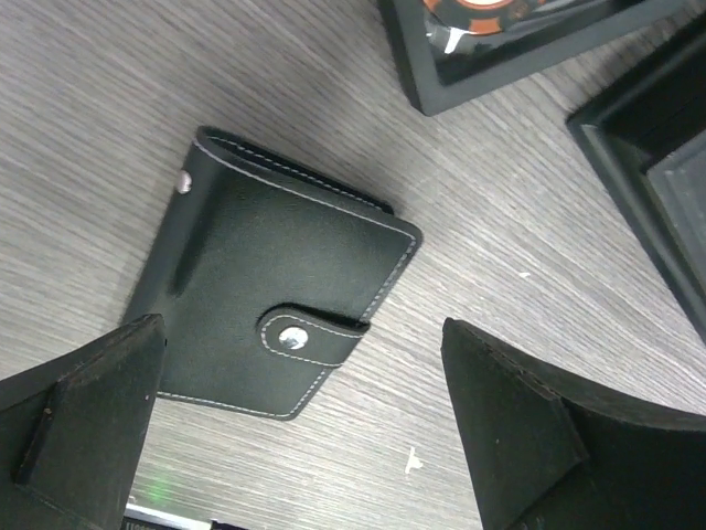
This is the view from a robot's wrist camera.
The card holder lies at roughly 15.2 cm from the camera.
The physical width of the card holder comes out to 7.9 cm.
